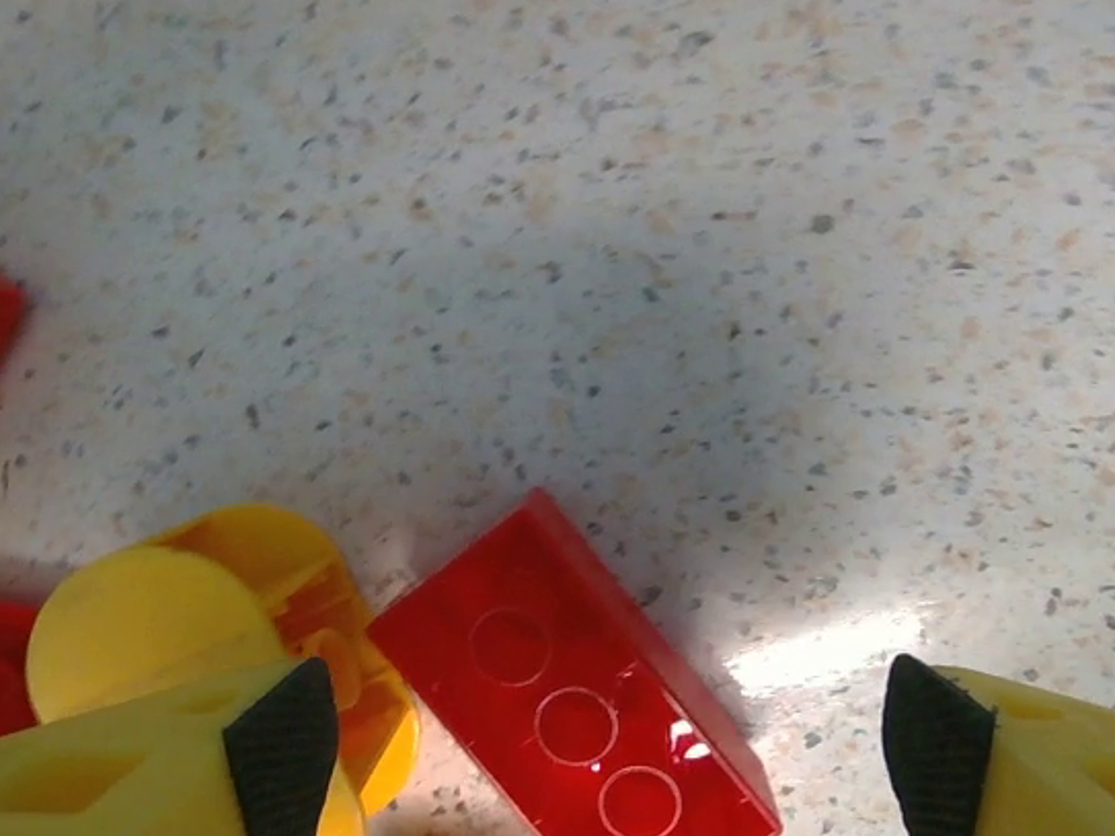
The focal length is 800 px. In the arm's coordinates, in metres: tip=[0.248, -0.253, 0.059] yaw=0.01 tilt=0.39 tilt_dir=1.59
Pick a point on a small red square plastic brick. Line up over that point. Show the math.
Small red square plastic brick: at (543, 668)
Where the gripper would land: (612, 629)
Offset right in the image: about -0.011 m
Offset up in the image: about -0.006 m
Image right, in the arm's axes = (cos(yaw), sin(yaw)) = (cos(0.01), sin(0.01)) = (1.000, 0.010)
Image up, in the arm's axes = (-sin(yaw), cos(yaw)) = (-0.010, 1.000)
Move = offset right * image right + offset up * image up = -0.011 * (1.000, 0.010) + (-0.006) * (-0.010, 1.000) = (-0.011, -0.006) m
Target = tip + move = (0.248, -0.253) + (-0.011, -0.006) = (0.237, -0.259) m
Distance to move = sqrt((-0.011)^2 + (-0.006)^2) = 0.013 m
Already lined up (within 0.02 m)? 0.013 < 0.02, so yes
